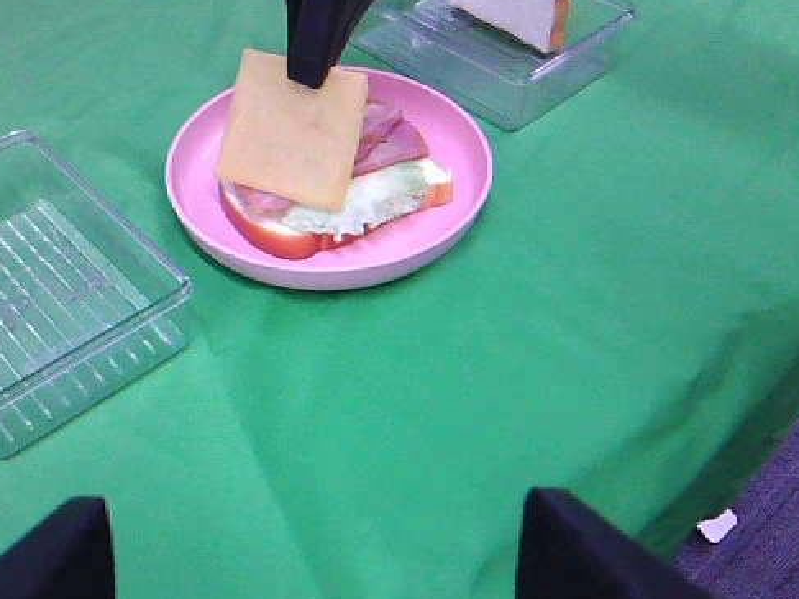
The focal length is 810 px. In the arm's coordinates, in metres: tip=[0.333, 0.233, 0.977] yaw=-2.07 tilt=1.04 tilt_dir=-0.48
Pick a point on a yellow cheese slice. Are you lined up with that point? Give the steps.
Yellow cheese slice: pixel (276, 158)
Going straight down, the gripper lands: below the picture
Offset right in the picture ~ -0.022 m
Offset up in the picture ~ 0.338 m
Picture right, in the arm's axes = (cos(yaw), sin(yaw)) = (cos(-2.07), sin(-2.07)) = (-0.479, -0.878)
Picture up, in the arm's axes = (-sin(yaw), cos(yaw)) = (0.878, -0.479)
Move = offset right * picture right + offset up * picture up = -0.022 * (-0.479, -0.878) + 0.338 * (0.878, -0.479) = (0.307, -0.143) m
Goal = tip + move = (0.333, 0.233) + (0.307, -0.143) = (0.640, 0.090) m
Distance to move = sqrt(0.307**2 + (-0.143)**2) = 0.339 m
Lined up (within 0.02 m)? 0.339 >= 0.02, so no
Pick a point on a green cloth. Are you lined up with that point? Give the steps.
Green cloth: pixel (317, 478)
Going straight down, the gripper lands: below the picture
Offset right in the picture ~ 0.000 m
Offset up in the picture ~ 0.147 m
Picture right, in the arm's axes = (cos(yaw), sin(yaw)) = (cos(-2.07), sin(-2.07)) = (-0.479, -0.878)
Picture up, in the arm's axes = (-sin(yaw), cos(yaw)) = (0.878, -0.479)
Move = offset right * picture right + offset up * picture up = 0.000 * (-0.479, -0.878) + 0.147 * (0.878, -0.479) = (0.129, -0.070) m
Goal = tip + move = (0.333, 0.233) + (0.129, -0.070) = (0.462, 0.163) m
Distance to move = sqrt(0.129**2 + (-0.070)**2) = 0.147 m
Lined up (within 0.02 m)? 0.147 >= 0.02, so no
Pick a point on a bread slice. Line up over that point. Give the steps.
Bread slice: pixel (397, 191)
Going straight down, the gripper lands: below the picture
Offset right in the picture ~ 0.053 m
Offset up in the picture ~ 0.340 m
Picture right, in the arm's axes = (cos(yaw), sin(yaw)) = (cos(-2.07), sin(-2.07)) = (-0.479, -0.878)
Picture up, in the arm's axes = (-sin(yaw), cos(yaw)) = (0.878, -0.479)
Move = offset right * picture right + offset up * picture up = 0.053 * (-0.479, -0.878) + 0.340 * (0.878, -0.479) = (0.273, -0.209) m
Goal = tip + move = (0.333, 0.233) + (0.273, -0.209) = (0.606, 0.024) m
Distance to move = sqrt(0.273**2 + (-0.209)**2) = 0.344 m
Lined up already (within 0.02 m)? 0.344 >= 0.02, so no
